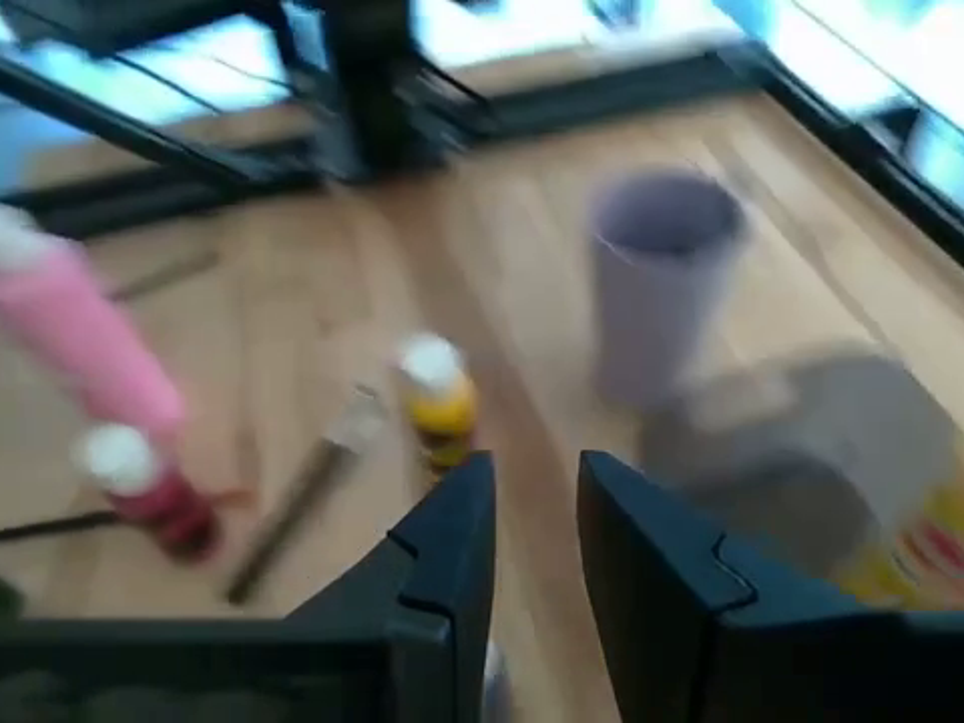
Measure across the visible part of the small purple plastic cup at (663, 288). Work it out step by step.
Real size ≈ 6.2 cm
Edge pixels: (595, 290), (725, 287)
Size in pixels = √((725 − 595)² + (290 − 287)²) = 130 px
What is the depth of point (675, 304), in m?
0.308
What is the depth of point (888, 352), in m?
0.409
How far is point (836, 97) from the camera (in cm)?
56.2
